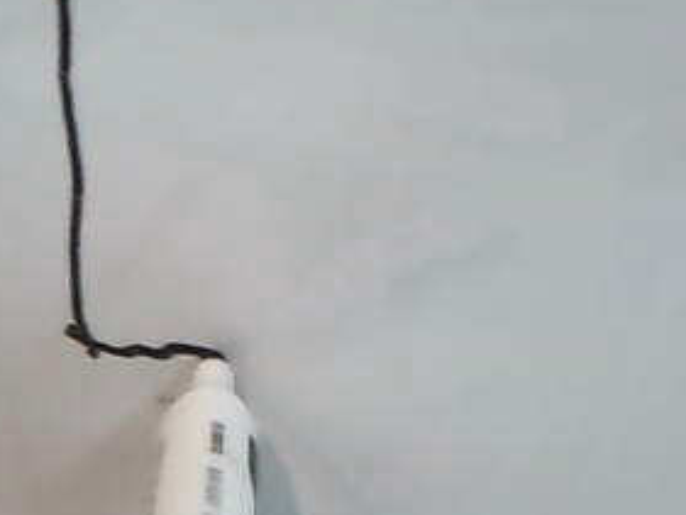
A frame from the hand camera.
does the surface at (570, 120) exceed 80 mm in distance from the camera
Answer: yes
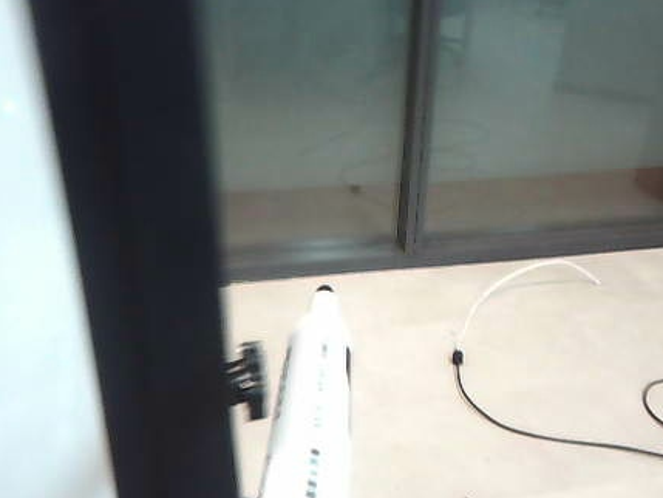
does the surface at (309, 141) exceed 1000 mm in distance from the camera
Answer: yes
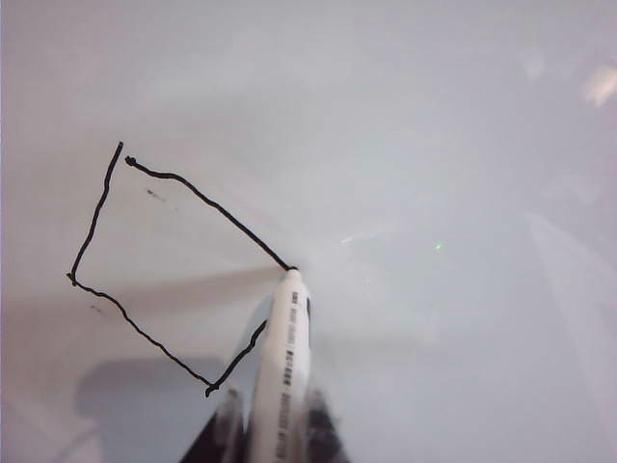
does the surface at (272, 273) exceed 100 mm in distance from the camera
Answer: yes
